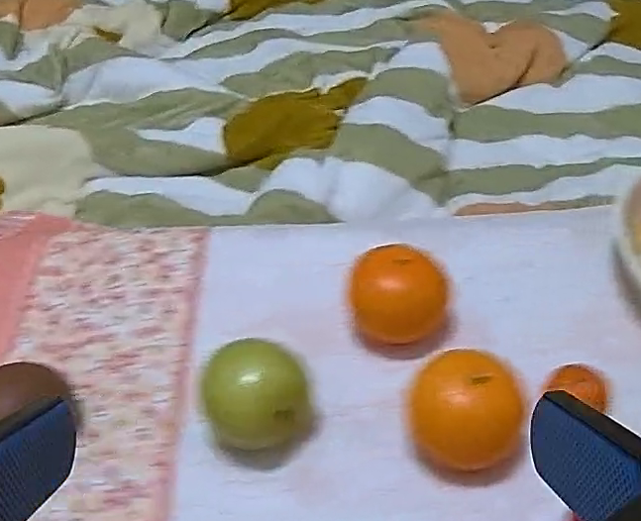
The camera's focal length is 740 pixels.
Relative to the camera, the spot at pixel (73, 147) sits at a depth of 33 in.
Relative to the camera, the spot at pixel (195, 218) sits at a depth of 31 in.
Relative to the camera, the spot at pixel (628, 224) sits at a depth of 18 in.
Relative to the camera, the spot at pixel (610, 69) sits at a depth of 40 in.
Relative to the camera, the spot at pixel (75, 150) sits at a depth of 33 in.
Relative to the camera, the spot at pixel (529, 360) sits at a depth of 16 in.
